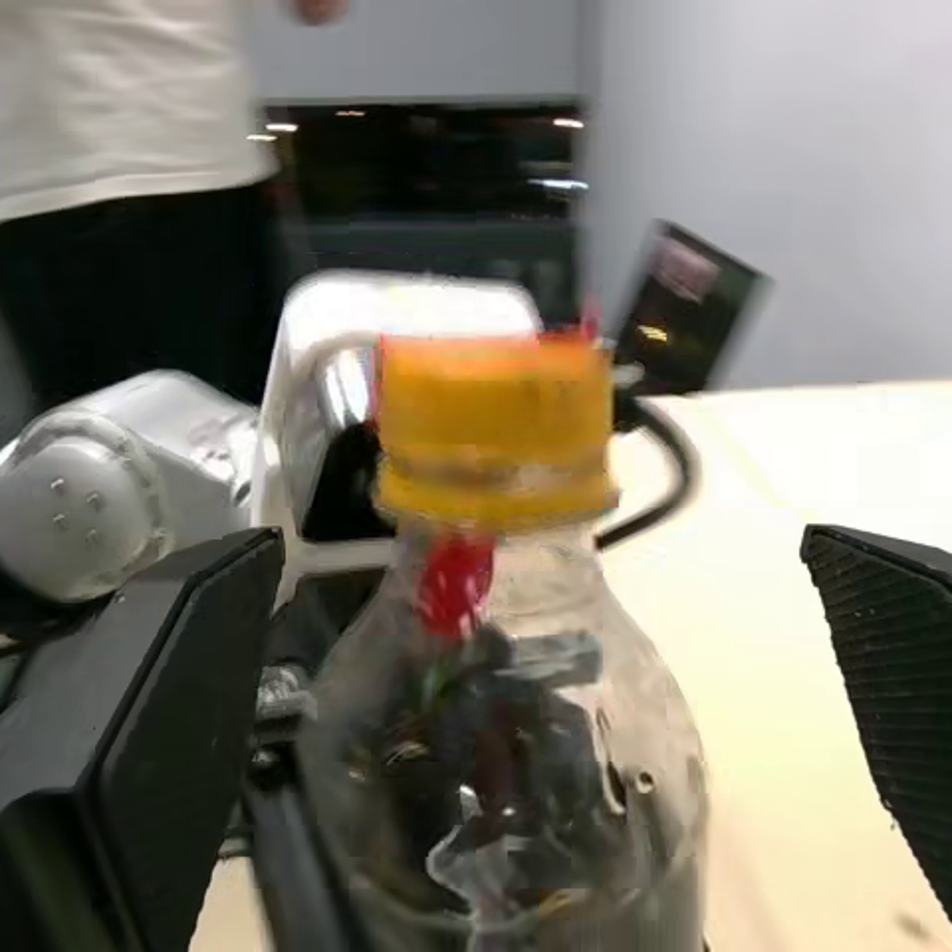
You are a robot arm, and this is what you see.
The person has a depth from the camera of 84 centimeters.
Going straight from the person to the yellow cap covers 93 centimeters.
